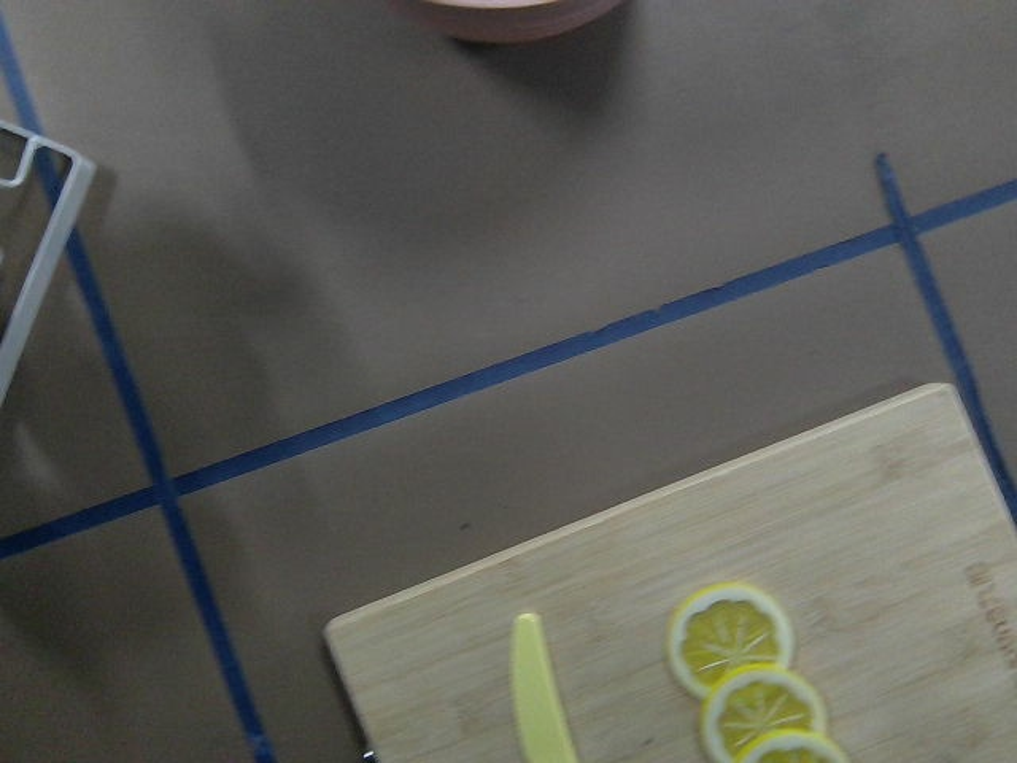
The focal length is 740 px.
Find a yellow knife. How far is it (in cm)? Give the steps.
Position in the image: (542, 727)
Edges: (513, 698), (554, 687)
Size in pixels = sqrt((554 - 513)^2 + (698 - 687)^2) = 42 px
Real size ≈ 2.0 cm
Distance from the camera = focal length * real size / size in pixels = 740 * 2.0 / 42 = 35.2 cm
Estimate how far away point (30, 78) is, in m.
0.38
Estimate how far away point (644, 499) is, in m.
0.35
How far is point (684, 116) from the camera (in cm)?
37.2
